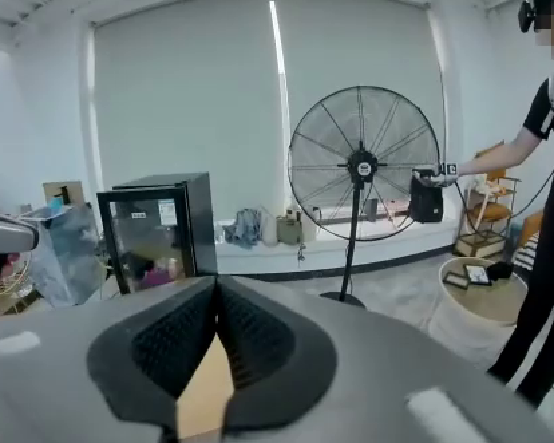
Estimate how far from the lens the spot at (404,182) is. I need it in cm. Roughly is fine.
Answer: 98 centimetres
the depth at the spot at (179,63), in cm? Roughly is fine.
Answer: 116 centimetres
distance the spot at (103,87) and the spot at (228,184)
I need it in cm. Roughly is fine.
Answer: 147 centimetres
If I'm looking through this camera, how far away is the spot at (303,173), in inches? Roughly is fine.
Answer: 42 inches
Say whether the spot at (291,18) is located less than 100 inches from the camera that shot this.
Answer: Yes
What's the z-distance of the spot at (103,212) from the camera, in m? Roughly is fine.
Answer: 0.63 metres
